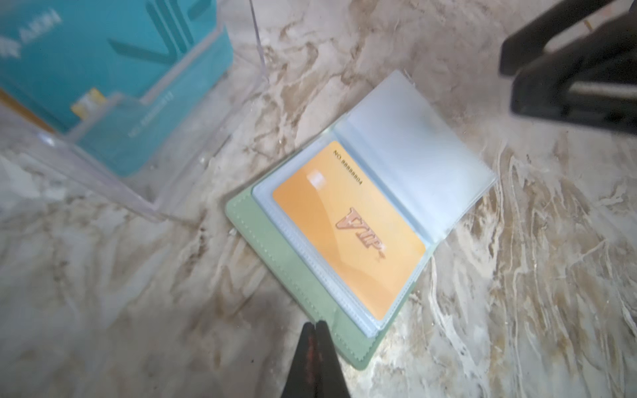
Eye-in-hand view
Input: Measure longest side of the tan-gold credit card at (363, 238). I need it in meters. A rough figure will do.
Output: about 0.09 m
